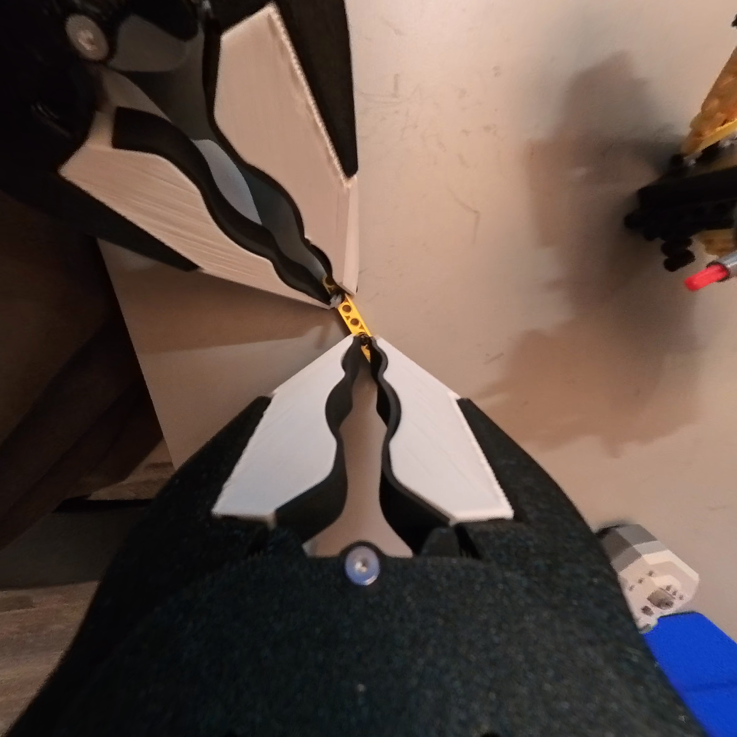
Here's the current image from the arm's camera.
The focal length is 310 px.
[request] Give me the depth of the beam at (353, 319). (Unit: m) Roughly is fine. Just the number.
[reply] 0.16
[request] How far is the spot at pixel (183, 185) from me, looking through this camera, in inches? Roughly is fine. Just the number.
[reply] 3
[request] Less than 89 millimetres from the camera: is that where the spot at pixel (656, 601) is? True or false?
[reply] false
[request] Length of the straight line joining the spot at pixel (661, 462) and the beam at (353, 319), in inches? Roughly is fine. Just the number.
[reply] 9
